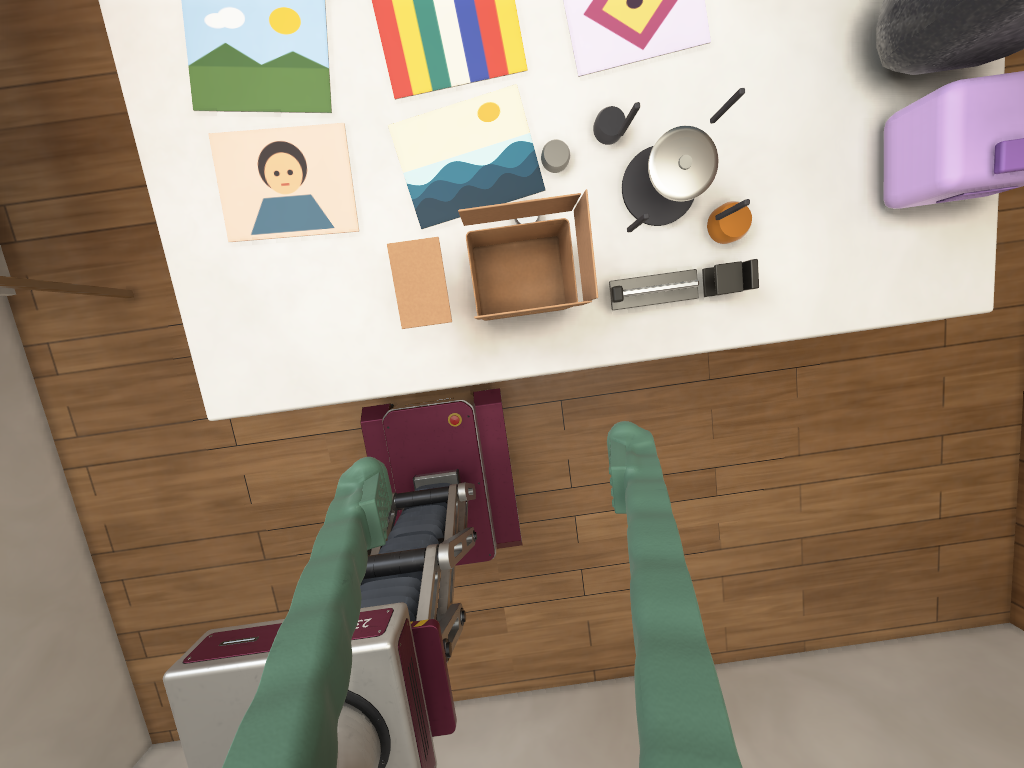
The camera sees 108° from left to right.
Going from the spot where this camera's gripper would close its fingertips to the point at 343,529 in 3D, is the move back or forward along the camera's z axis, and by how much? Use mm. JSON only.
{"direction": "back", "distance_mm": 54}

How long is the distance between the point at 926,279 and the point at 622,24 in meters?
0.810

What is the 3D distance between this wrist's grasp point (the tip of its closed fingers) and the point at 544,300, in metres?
0.645

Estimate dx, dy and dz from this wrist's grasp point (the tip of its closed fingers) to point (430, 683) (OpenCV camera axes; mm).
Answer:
(-119, 422, 404)

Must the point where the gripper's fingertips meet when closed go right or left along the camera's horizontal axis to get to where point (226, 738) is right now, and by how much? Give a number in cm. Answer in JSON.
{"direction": "left", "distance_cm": 36.0}

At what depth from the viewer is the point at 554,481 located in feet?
5.325

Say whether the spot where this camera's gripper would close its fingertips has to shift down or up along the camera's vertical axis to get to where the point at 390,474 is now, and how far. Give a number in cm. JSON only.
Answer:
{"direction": "down", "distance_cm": 30.0}

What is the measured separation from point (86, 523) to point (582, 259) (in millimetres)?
2319

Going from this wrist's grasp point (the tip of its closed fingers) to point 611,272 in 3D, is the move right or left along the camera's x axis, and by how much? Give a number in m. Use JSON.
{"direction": "right", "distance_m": 0.211}

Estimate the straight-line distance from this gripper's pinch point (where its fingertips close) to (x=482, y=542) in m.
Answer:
1.313

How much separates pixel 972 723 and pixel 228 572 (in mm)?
3011

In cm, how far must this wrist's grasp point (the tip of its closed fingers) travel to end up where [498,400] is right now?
120.6

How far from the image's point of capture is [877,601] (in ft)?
5.712

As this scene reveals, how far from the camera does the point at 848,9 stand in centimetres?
71.4

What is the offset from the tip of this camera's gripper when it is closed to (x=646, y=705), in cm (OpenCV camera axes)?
(2.6, 1.1, -11.5)

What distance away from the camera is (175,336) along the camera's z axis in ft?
4.924

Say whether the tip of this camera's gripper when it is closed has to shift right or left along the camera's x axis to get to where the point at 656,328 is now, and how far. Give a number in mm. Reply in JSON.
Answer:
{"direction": "right", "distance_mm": 311}

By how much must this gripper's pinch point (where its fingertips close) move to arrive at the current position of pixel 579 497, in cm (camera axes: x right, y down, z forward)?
(30.0, 45.9, 146.6)

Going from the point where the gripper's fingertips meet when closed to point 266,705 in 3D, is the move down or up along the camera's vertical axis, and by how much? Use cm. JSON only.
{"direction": "down", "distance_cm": 1.8}

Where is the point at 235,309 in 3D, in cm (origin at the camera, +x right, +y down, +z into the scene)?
(-56.5, -15.2, 76.6)
